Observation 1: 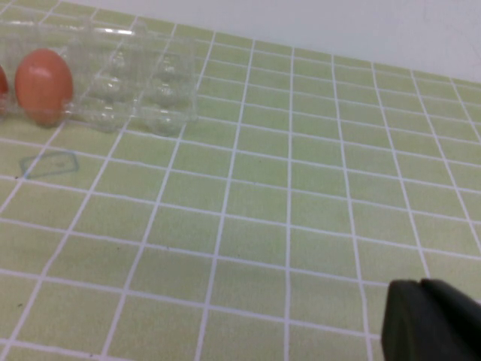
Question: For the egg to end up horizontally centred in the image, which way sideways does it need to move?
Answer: Right.

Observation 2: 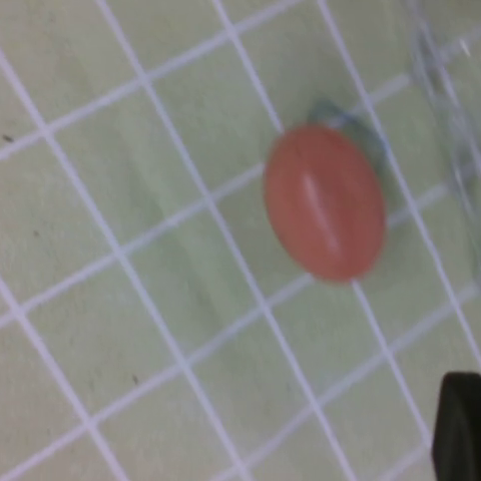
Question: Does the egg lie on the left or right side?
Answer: Right.

